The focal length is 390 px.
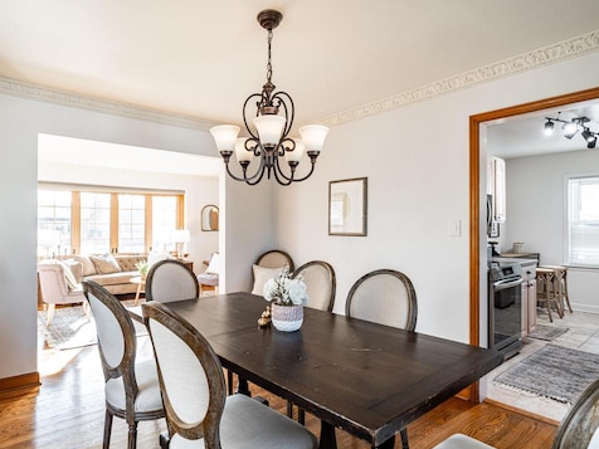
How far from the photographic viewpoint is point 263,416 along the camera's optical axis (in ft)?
5.15

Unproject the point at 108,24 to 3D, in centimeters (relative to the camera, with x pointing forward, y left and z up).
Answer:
(201, 104, 108)

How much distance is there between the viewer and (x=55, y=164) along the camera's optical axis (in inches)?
254

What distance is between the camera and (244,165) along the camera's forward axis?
2.38 meters

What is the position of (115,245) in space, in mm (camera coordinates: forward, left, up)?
(7223, 3609, -419)

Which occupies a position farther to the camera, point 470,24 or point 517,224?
point 517,224

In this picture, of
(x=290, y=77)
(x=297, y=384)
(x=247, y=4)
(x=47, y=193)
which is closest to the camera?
(x=297, y=384)

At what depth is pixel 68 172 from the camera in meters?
6.57

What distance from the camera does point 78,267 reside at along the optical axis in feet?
19.1

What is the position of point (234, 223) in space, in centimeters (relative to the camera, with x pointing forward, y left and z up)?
(427, 74, 1)

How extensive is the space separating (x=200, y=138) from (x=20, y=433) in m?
2.84

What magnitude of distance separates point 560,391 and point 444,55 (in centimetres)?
269

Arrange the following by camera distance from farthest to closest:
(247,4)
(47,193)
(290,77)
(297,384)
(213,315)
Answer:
(47,193)
(290,77)
(213,315)
(247,4)
(297,384)

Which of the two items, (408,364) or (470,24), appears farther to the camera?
(470,24)

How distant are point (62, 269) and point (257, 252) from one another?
270cm

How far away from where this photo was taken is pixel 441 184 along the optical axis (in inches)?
124

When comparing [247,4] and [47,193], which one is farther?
[47,193]

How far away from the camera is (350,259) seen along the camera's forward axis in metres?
3.79

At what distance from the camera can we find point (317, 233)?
4.14 m

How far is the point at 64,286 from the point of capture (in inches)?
190

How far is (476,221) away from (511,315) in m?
1.48

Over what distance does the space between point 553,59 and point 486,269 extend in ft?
4.79

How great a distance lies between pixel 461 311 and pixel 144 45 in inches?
112
